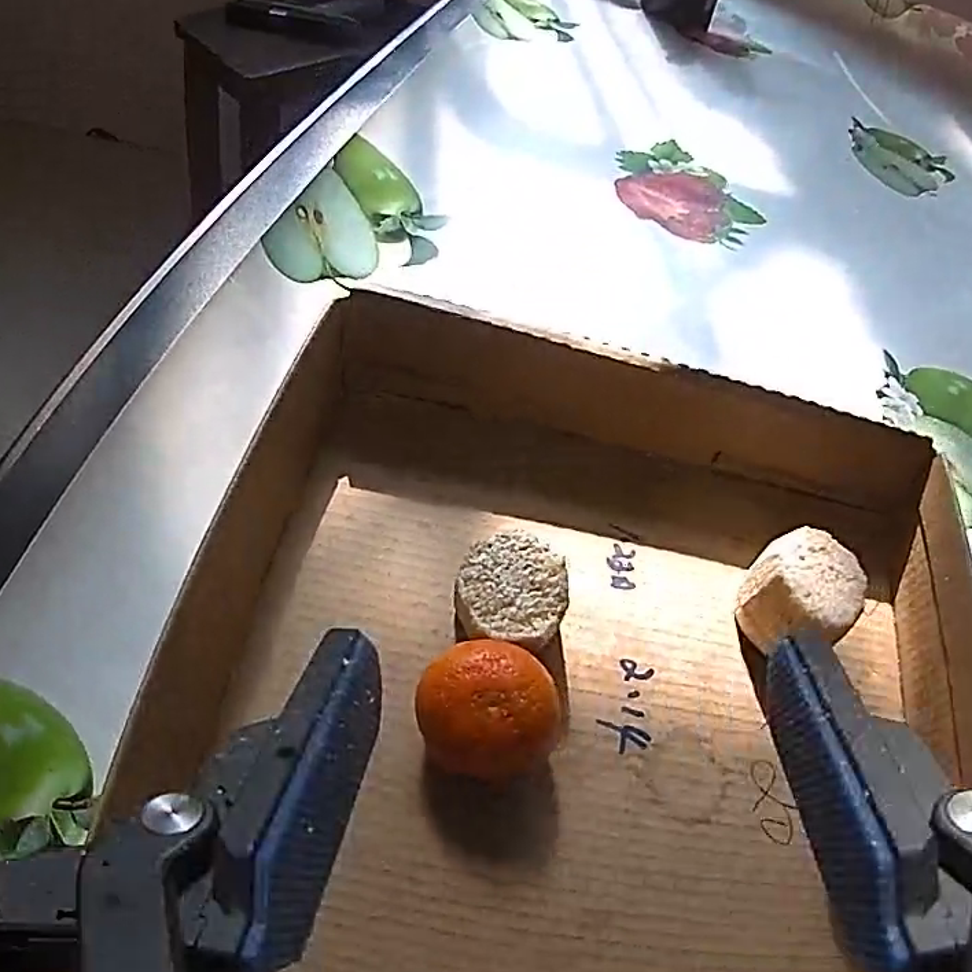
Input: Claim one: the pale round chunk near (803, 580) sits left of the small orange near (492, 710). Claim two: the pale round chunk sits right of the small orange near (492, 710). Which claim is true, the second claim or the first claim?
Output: the second claim
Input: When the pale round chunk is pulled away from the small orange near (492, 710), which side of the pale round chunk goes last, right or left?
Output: left
